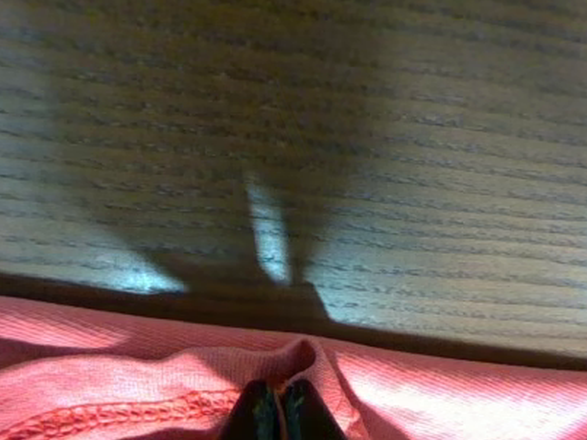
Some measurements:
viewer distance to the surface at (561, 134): 8.4 cm.
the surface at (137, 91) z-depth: 7.2 cm.
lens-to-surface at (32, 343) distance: 8.5 cm.
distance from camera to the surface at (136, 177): 7.8 cm.
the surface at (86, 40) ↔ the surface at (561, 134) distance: 7.9 cm.
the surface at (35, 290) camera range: 8.6 cm.
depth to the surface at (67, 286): 8.7 cm.
